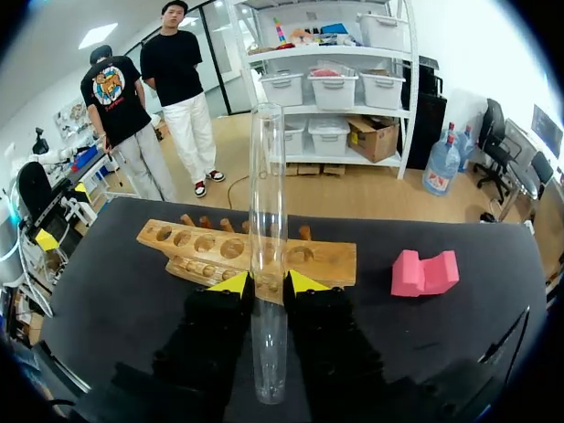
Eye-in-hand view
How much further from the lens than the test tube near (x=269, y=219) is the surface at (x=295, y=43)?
791 mm

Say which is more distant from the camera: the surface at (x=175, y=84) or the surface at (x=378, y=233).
The surface at (x=175, y=84)

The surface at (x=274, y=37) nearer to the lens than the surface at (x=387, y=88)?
No

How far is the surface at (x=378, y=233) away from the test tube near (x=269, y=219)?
205 mm

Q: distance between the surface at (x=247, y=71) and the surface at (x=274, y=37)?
497 mm

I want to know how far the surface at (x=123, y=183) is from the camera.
2197 mm

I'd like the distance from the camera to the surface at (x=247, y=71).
1028 mm

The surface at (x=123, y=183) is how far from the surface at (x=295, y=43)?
2912 mm

